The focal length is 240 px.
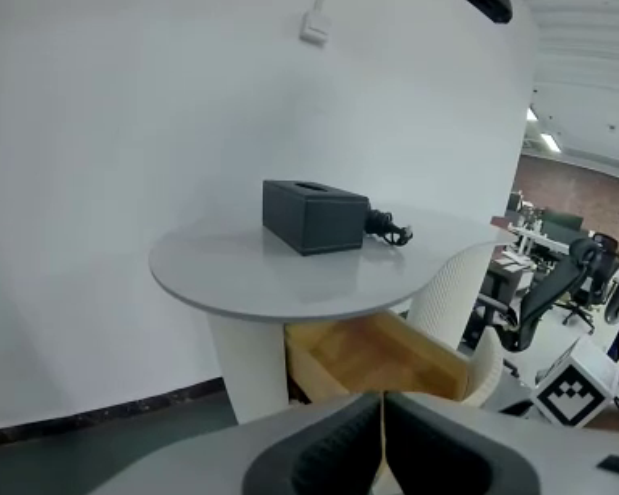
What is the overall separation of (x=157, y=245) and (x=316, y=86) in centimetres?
66.7

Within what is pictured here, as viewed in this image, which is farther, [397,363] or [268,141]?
[268,141]

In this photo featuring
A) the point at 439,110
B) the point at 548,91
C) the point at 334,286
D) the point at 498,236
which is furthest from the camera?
the point at 548,91

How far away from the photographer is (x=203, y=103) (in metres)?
0.63

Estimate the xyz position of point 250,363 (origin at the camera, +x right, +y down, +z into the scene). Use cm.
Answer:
(-10.9, 19.7, 40.2)

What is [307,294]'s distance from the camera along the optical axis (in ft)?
0.93

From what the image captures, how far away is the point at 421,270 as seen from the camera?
1.192 feet

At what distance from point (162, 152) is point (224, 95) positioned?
224 mm

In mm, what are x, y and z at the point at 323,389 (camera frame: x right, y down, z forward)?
(12, 210, 330)

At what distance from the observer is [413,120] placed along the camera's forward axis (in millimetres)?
943

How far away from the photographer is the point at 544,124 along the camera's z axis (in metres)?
2.95

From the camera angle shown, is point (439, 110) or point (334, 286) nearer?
point (334, 286)

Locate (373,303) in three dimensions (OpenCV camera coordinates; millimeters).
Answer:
(71, 65, 266)

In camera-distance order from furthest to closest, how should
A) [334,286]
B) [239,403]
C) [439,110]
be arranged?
1. [439,110]
2. [239,403]
3. [334,286]

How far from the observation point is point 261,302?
264 mm

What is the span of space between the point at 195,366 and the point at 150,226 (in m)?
0.55

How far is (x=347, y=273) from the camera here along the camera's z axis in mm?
341

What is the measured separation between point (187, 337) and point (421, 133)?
49.81 inches

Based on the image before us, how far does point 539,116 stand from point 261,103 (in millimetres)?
4832

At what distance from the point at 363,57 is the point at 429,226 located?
65.6 cm

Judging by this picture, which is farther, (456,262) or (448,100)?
(448,100)

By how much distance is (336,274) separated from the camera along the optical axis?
33.4cm

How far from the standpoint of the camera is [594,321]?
162.9 cm
